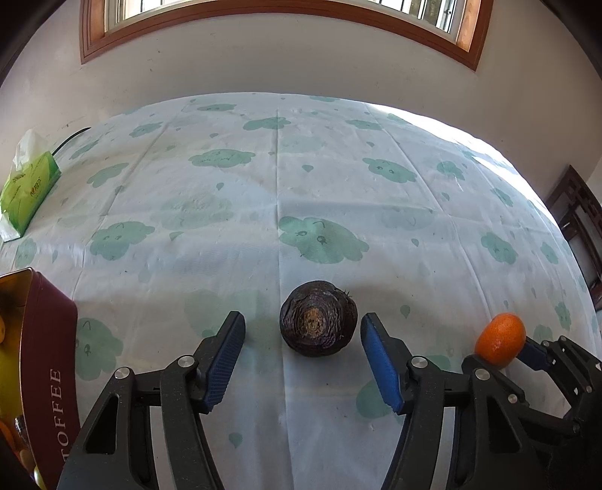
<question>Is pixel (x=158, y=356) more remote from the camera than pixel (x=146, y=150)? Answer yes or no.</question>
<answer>no</answer>
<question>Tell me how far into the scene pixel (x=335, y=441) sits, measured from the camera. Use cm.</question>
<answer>9 centimeters</answer>
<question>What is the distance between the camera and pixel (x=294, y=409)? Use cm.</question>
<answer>10 centimeters</answer>
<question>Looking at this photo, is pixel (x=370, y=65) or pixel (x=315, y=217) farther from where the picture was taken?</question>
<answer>pixel (x=370, y=65)</answer>
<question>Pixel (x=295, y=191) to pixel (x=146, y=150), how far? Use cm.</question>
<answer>21 centimeters</answer>
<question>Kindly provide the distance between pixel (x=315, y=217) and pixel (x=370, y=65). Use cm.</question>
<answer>75 centimeters</answer>
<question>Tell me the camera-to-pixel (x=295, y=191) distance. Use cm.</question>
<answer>19 centimeters</answer>
